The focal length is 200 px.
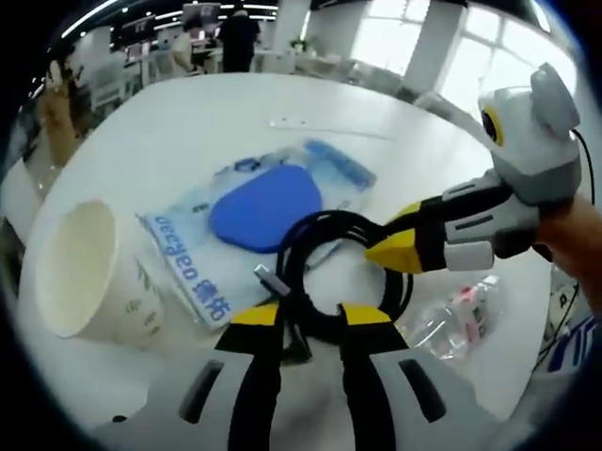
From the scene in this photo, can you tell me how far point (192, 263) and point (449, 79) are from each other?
308.8 centimetres

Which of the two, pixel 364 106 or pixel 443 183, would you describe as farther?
pixel 364 106

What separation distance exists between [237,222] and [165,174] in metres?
0.128

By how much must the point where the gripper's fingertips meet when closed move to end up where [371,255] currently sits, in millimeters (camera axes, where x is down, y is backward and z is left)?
(-24, -20, -49)

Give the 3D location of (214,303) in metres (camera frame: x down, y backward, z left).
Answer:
(0.053, -0.108, 0.059)

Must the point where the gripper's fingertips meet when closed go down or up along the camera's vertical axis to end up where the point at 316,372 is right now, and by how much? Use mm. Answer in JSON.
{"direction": "down", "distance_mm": 47}

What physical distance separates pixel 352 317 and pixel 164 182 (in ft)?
0.717

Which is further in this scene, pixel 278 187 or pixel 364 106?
pixel 364 106

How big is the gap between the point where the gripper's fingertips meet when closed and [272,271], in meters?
0.030

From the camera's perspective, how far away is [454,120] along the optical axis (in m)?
1.761

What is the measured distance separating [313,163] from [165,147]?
0.212m

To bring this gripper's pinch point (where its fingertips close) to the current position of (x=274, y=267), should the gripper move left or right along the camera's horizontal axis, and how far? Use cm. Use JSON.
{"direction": "left", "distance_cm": 2.3}

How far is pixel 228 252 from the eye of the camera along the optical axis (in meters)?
0.136

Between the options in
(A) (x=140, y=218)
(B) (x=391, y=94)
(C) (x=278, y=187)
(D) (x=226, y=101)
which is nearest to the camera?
(A) (x=140, y=218)

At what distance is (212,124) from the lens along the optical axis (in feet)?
0.901

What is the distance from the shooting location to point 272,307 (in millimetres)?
99

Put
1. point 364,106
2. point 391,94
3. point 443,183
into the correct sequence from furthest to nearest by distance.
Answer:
point 391,94 → point 364,106 → point 443,183

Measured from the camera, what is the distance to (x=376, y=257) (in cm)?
14.1

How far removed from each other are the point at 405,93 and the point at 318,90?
2060 millimetres

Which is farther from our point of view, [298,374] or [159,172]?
[159,172]

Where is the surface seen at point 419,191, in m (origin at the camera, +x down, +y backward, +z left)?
(-0.043, -0.267, -0.166)

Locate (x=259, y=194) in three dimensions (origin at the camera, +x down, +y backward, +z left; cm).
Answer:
(-2.3, -17.2, 4.4)

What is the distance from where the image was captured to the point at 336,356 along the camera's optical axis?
11.0cm

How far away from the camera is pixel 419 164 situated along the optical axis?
1.101 ft

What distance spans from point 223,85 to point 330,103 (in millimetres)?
335

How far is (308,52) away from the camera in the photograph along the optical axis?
7.656 ft

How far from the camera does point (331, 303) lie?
5.33 inches
